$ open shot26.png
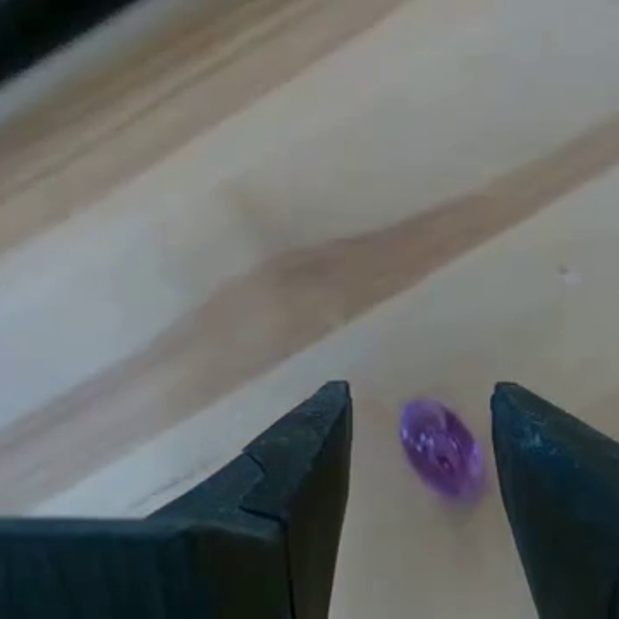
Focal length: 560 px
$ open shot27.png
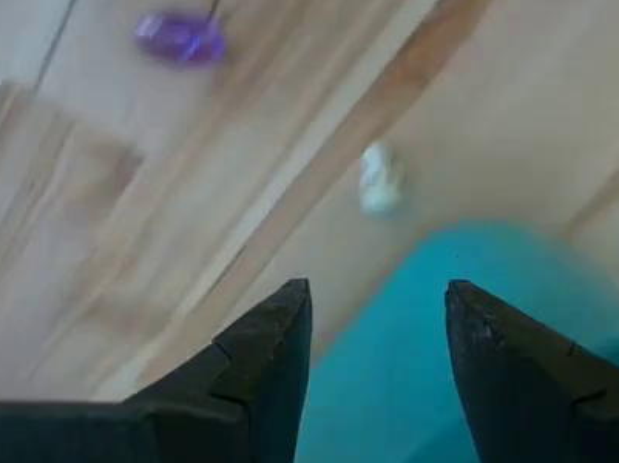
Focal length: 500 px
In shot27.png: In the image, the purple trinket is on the left.
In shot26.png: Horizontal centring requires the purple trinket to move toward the left.
